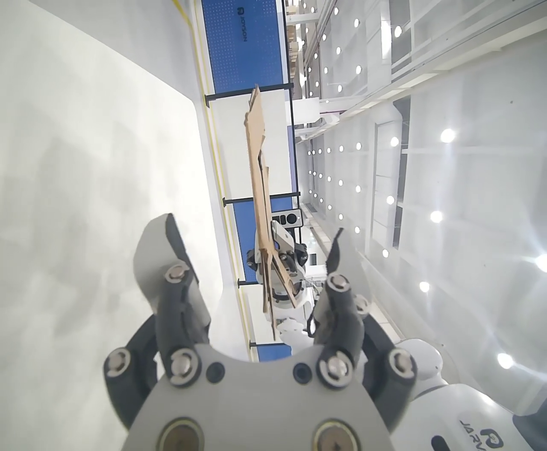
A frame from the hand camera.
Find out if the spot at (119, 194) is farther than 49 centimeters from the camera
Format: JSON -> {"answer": false}
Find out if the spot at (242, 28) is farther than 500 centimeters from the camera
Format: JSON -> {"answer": false}
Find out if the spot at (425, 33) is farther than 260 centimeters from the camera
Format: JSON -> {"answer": true}
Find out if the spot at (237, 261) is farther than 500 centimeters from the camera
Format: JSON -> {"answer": false}
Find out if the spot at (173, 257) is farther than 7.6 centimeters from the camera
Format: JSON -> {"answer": true}
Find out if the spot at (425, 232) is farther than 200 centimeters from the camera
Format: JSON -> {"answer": true}
